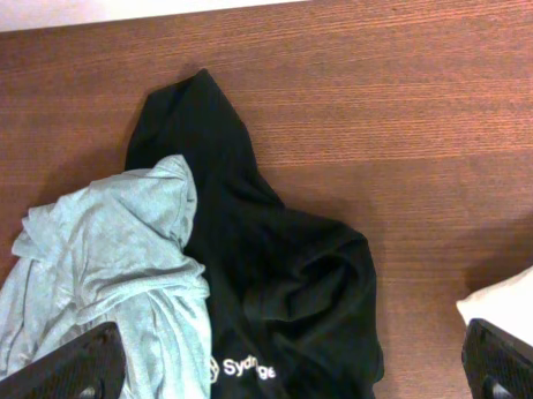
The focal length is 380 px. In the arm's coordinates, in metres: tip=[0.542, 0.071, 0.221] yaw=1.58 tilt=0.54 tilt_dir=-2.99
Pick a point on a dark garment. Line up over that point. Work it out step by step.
Dark garment: at (286, 258)
Where the gripper would land: (315, 273)
Offset right in the picture: about -0.024 m
Offset up in the picture: about 0.010 m
Picture right, in the arm's axes = (cos(yaw), sin(yaw)) = (cos(1.58), sin(1.58)) = (-0.009, 1.000)
Picture up, in the arm's axes = (-sin(yaw), cos(yaw)) = (-1.000, -0.009)
Move = offset right * picture right + offset up * picture up = -0.024 * (-0.009, 1.000) + 0.010 * (-1.000, -0.009) = (-0.010, -0.024) m
Target = tip + move = (0.542, 0.071) + (-0.010, -0.024) = (0.532, 0.047) m
Length of the move = sqrt((-0.010)^2 + (-0.024)^2) = 0.026 m
Already lined up (within 0.02 m)? 0.026 >= 0.02, so no
